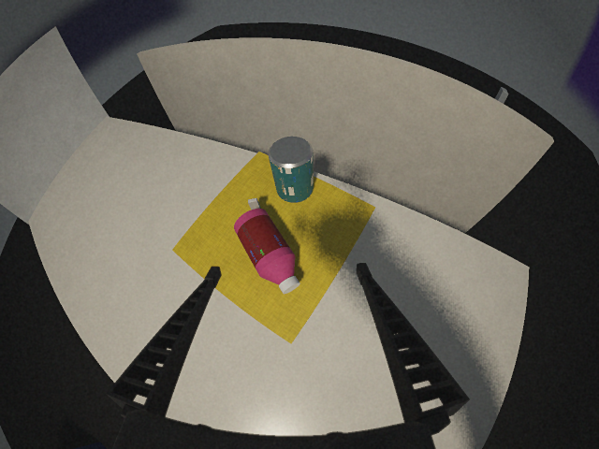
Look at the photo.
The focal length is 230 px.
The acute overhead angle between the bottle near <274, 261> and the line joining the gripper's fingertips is 59°.
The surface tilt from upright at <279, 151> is 90°.
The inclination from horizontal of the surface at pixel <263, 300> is 0°.
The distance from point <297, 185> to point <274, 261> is 0.140 metres.
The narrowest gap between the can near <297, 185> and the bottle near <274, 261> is 0.049 metres.
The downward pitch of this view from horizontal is 63°.
